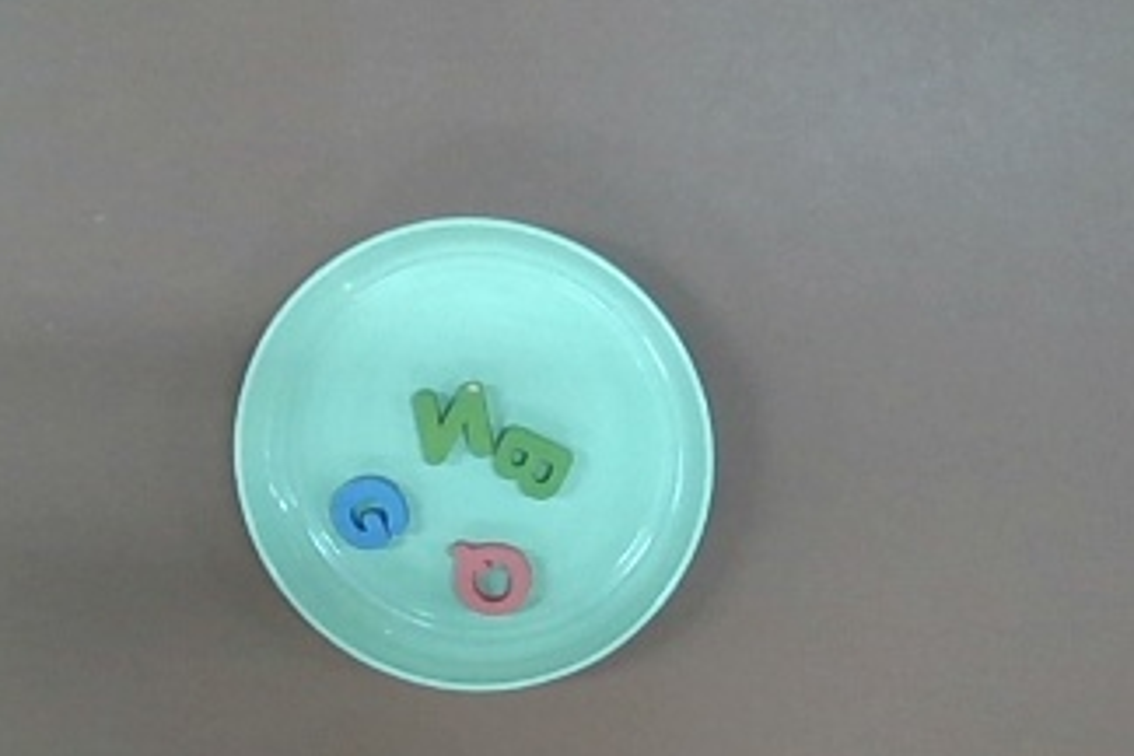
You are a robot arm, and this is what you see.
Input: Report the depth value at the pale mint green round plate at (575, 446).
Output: About 576 mm.
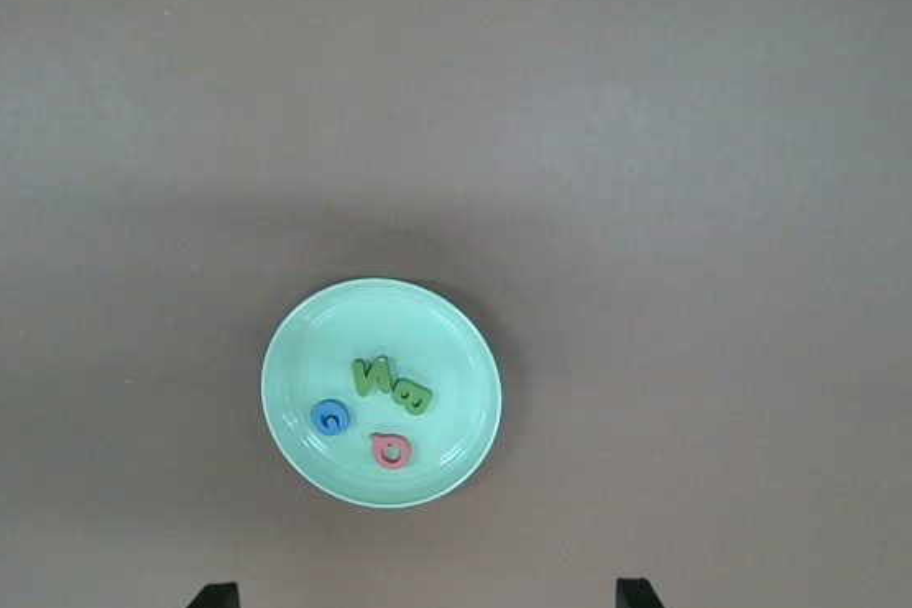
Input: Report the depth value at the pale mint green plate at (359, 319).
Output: About 526 mm.
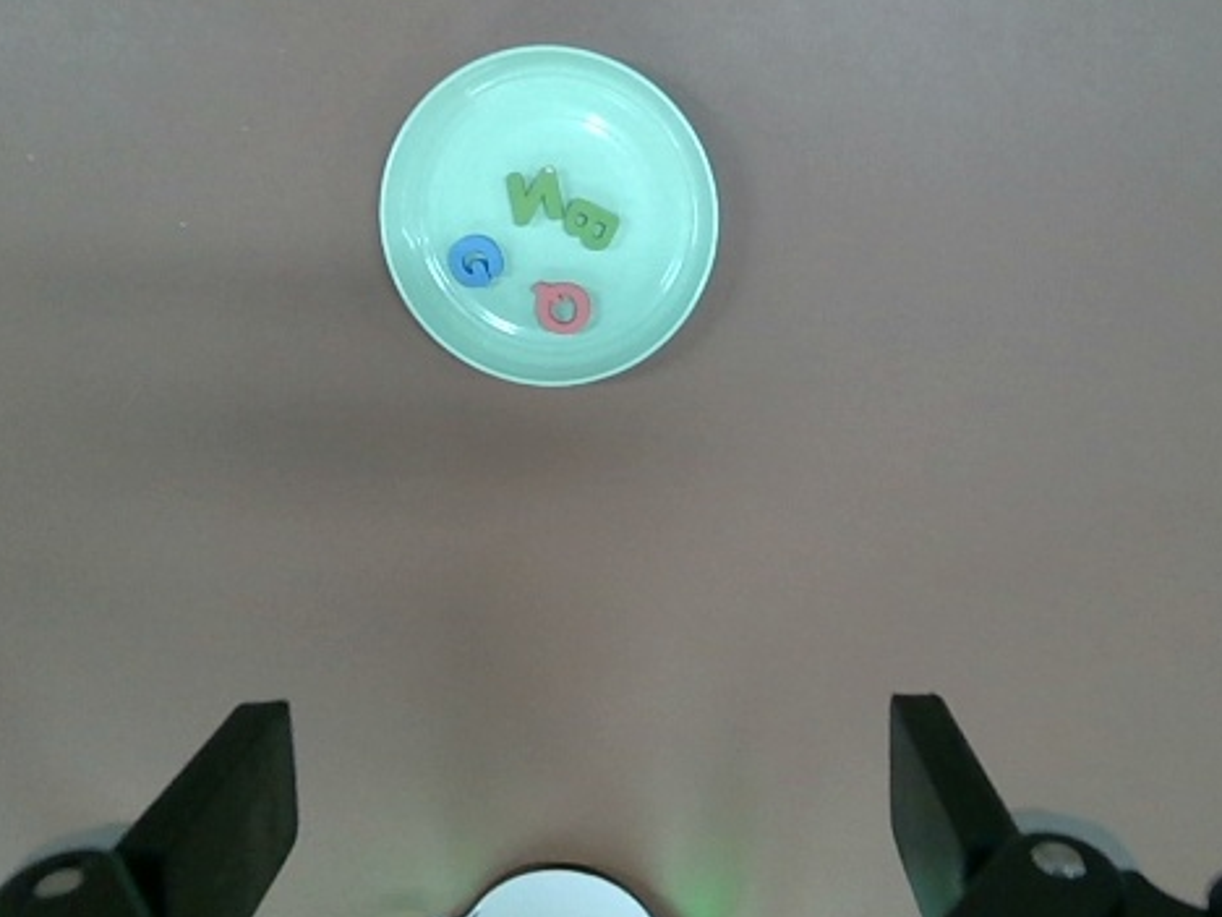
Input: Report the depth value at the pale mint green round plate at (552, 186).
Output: About 607 mm.
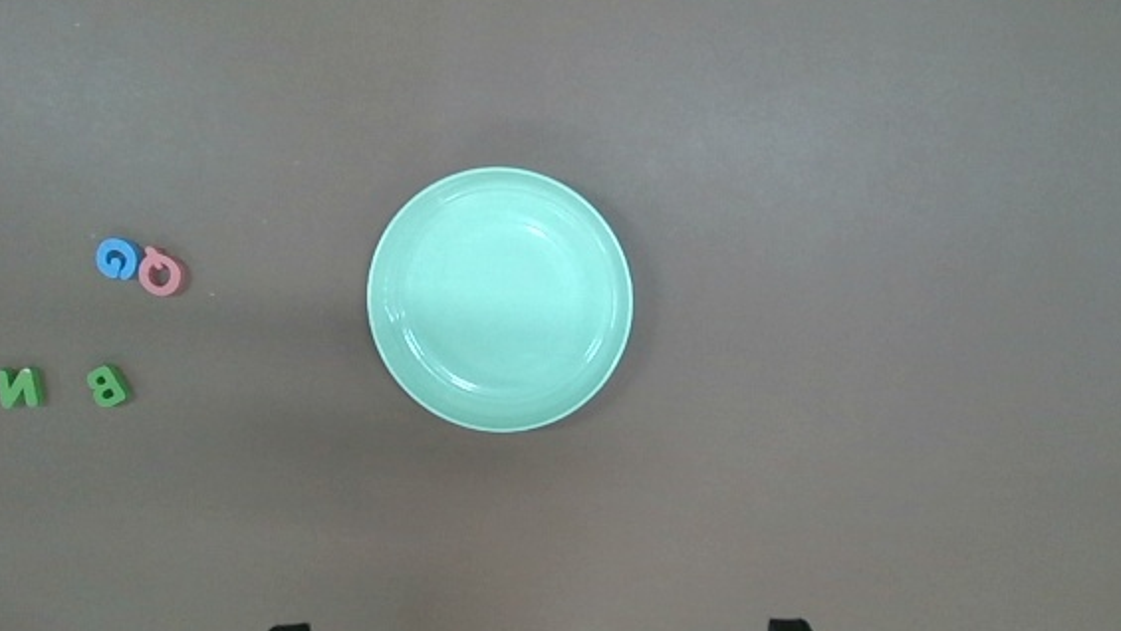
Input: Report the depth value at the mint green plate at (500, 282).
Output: About 592 mm.
